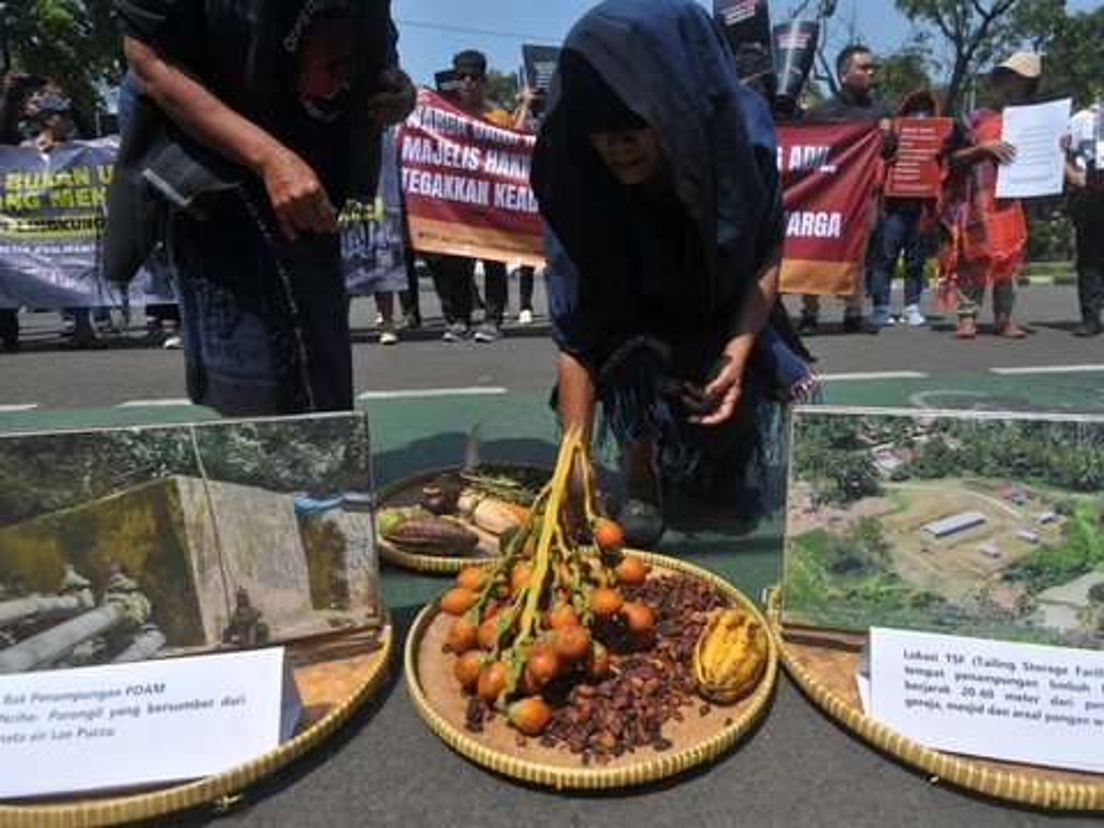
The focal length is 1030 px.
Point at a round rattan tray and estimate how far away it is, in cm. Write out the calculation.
Pixel: (566, 764)
Edges: (415, 704), (760, 714)
Apparent size = √((760 − 415)² + (714 − 704)²) = 345 px
Actual size ≈ 49.6 cm
Distance from the camera = focal length × actual size ÷ apparent size = 1030 × 49.6 ÷ 345 = 148.1 cm
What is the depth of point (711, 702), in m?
1.57
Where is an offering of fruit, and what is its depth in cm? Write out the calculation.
Pixel: (546, 601)
Edges: (504, 711), (580, 433)
Apparent size = √((580 − 504)² + (711 − 433)²) = 288 px
Actual size ≈ 43.0 cm
Distance from the camera = focal length × actual size ÷ apparent size = 1030 × 43.0 ÷ 288 = 153.8 cm
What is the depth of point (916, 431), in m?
1.57
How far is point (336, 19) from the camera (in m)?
1.89
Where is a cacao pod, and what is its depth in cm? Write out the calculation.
Pixel: (730, 656)
Edges: (714, 700), (746, 610)
Apparent size = √((746 − 714)² + (700 − 610)²) = 96 px
Actual size ≈ 14.4 cm
Distance from the camera = focal length × actual size ÷ apparent size = 1030 × 14.4 ÷ 96 = 154.5 cm
